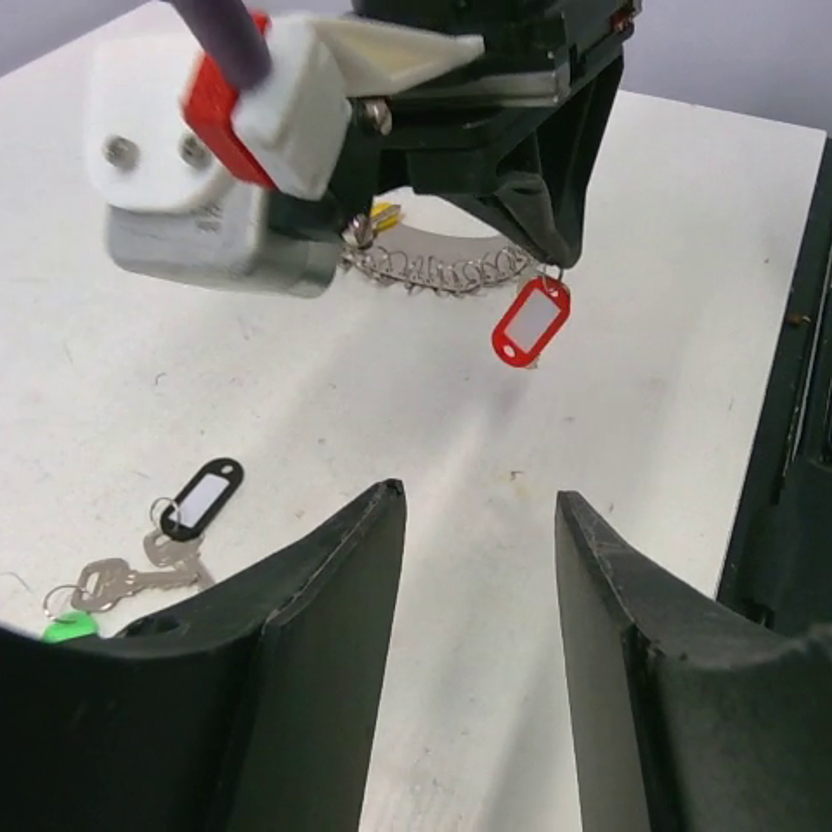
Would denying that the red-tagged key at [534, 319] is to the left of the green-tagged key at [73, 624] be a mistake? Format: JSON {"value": "no"}
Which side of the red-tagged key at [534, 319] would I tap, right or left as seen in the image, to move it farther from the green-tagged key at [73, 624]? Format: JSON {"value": "left"}
